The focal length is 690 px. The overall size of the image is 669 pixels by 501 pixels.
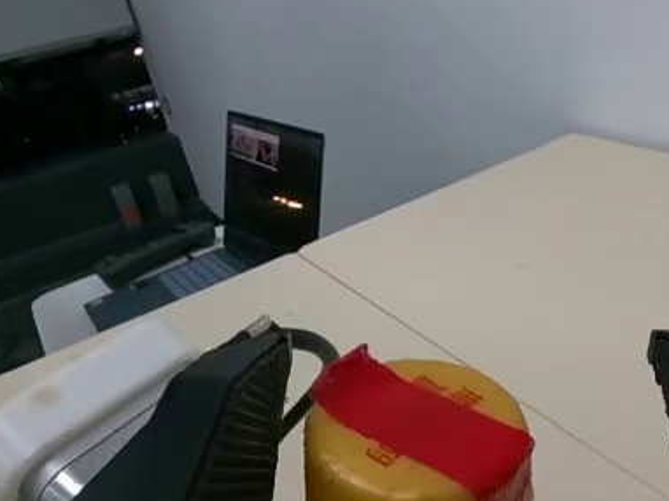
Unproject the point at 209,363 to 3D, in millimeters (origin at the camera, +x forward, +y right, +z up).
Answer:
(84, -15, -14)

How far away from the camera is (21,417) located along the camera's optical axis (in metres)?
0.129

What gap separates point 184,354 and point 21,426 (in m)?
0.033

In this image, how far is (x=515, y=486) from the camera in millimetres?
71

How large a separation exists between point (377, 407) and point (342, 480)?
1.1 centimetres

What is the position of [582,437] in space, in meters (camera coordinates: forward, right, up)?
(0.359, 0.135, -0.102)

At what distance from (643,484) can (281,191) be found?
25.99 inches

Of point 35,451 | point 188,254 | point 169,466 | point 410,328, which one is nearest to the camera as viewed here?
point 169,466

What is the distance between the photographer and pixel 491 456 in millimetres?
72

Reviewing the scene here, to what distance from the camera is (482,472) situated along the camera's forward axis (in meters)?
0.070

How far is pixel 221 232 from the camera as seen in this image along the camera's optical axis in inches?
43.87

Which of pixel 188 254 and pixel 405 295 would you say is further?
pixel 188 254

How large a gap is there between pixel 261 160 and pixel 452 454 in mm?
885

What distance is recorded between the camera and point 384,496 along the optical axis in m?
0.069

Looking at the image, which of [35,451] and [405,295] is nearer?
[35,451]

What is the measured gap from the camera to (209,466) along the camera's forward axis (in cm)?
6.7

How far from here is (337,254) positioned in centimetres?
66.7

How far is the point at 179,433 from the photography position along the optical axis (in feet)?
0.231

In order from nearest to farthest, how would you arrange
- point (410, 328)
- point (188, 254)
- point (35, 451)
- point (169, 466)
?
point (169, 466)
point (35, 451)
point (410, 328)
point (188, 254)

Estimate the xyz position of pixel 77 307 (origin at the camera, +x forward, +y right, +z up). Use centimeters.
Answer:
(102.8, -36.7, -8.4)

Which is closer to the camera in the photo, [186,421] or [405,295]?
[186,421]
